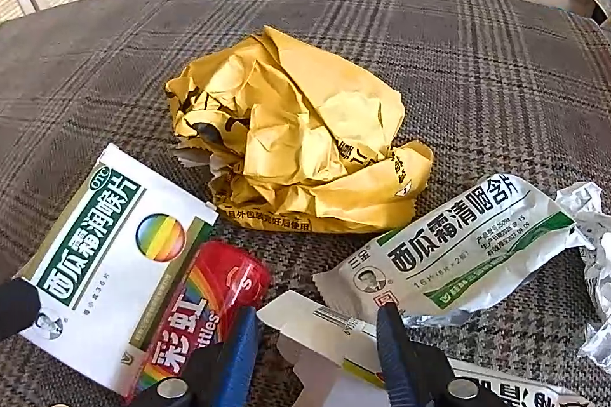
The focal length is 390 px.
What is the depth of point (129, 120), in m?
0.26
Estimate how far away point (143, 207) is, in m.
0.17
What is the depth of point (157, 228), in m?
0.17
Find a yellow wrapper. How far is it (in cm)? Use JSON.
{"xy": [298, 125], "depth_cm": 14.0}
